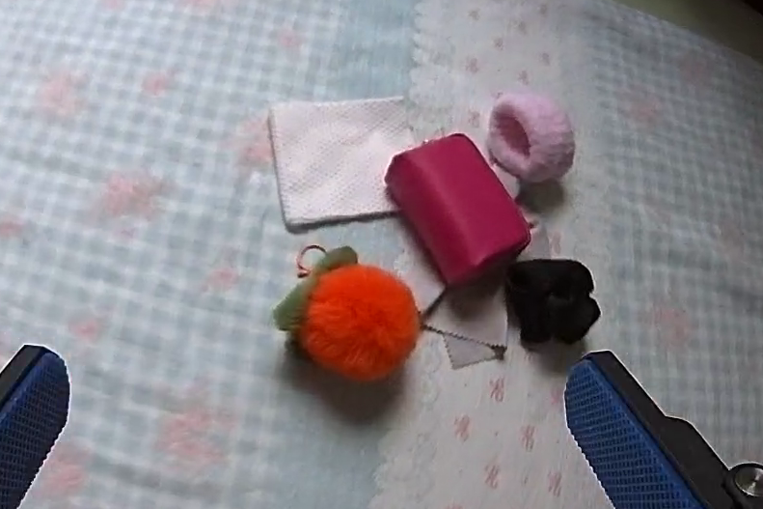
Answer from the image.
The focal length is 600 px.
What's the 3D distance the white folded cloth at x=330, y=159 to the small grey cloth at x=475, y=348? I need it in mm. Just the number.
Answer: 171
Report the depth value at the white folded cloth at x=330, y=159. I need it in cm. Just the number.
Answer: 44.0
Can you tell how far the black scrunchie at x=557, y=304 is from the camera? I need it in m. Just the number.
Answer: 0.367
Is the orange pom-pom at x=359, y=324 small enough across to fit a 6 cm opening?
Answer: No
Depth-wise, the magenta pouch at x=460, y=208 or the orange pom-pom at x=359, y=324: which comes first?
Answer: orange pom-pom
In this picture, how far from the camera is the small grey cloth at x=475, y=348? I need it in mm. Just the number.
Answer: 388
